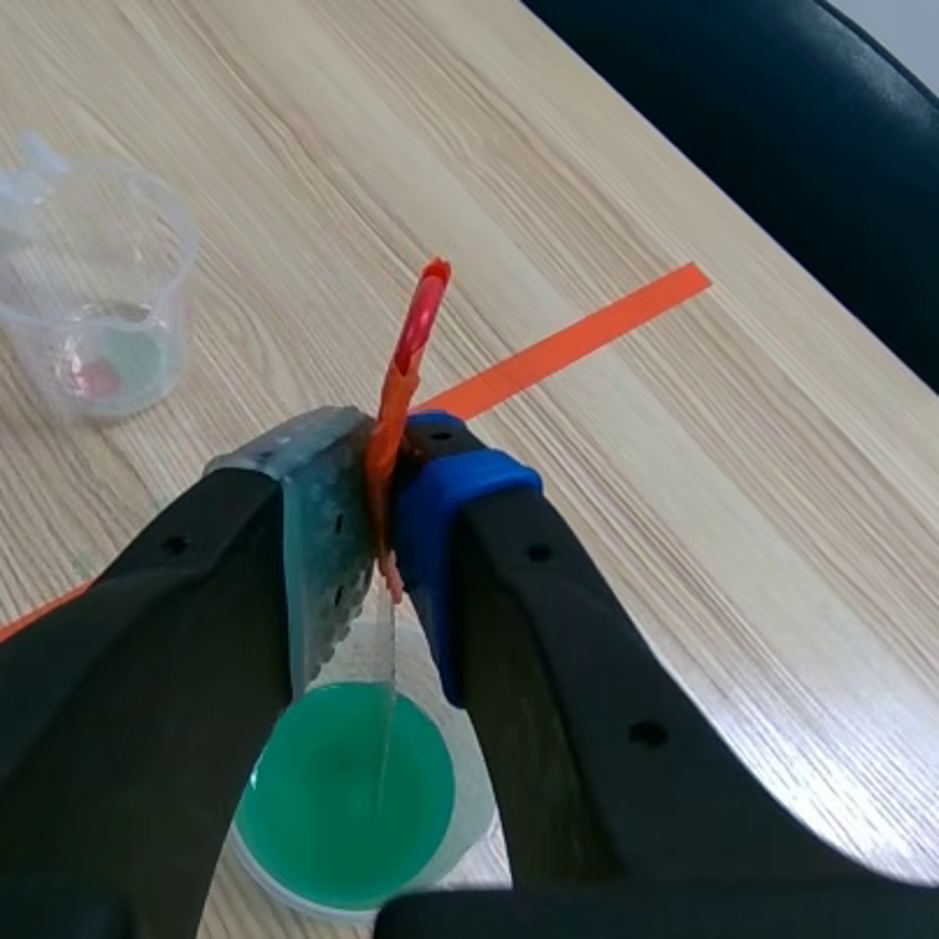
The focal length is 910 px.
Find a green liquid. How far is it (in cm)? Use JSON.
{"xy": [345, 847], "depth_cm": 34.1}
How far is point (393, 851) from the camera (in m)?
0.34
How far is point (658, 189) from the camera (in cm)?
57.5
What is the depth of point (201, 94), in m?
0.55
